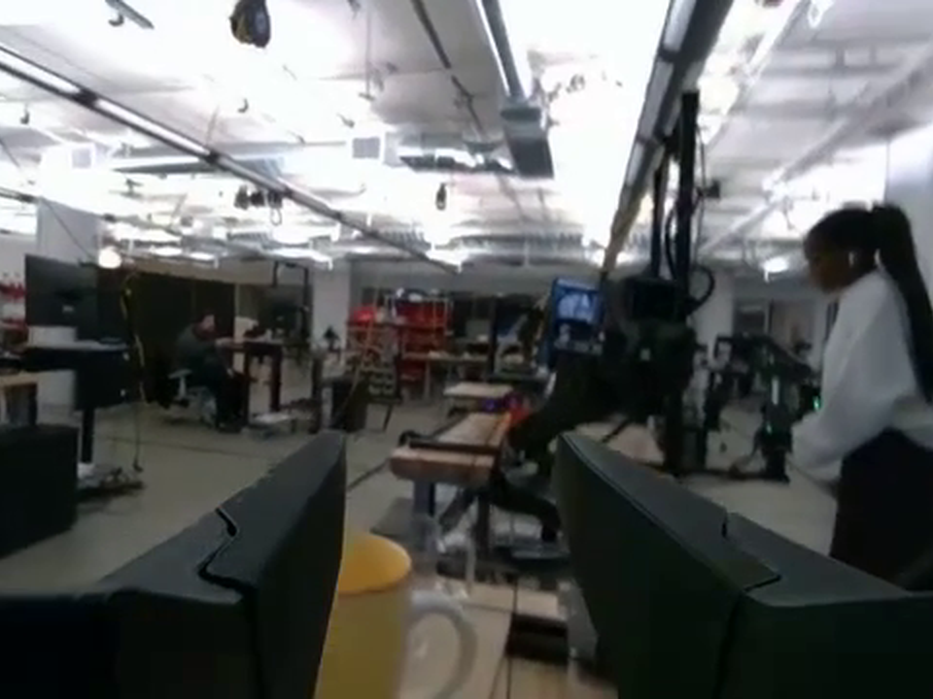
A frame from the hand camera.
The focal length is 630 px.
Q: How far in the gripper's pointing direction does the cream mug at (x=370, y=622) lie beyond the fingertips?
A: 11.8 cm
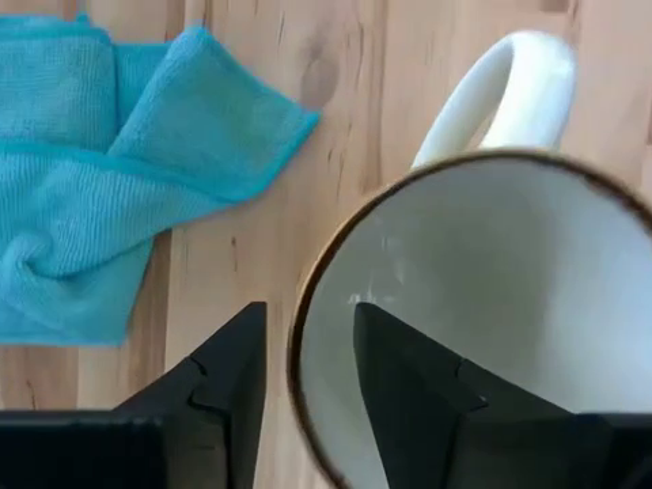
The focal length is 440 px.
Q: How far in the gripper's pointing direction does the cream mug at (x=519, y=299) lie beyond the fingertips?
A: 1.6 cm
